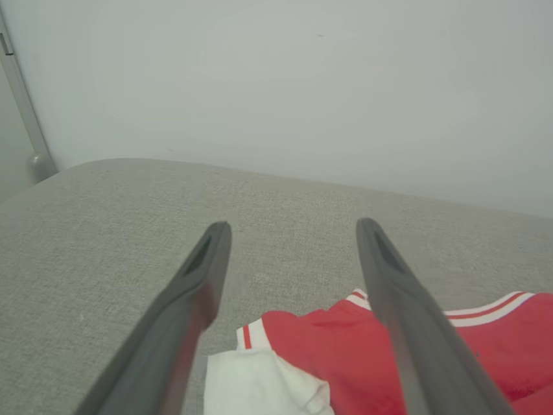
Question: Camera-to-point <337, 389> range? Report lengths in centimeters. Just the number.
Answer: 16.2

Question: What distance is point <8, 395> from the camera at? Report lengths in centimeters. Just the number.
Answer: 18.3

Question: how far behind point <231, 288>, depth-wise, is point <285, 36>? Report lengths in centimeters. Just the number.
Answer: 24.1

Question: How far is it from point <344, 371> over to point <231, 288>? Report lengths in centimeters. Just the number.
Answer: 11.0

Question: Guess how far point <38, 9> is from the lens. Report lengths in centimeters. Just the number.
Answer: 55.9

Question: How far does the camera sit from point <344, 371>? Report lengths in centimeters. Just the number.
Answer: 16.9

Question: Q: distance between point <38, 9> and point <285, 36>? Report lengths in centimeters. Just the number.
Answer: 43.3

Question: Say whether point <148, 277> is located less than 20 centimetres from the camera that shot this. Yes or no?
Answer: No.

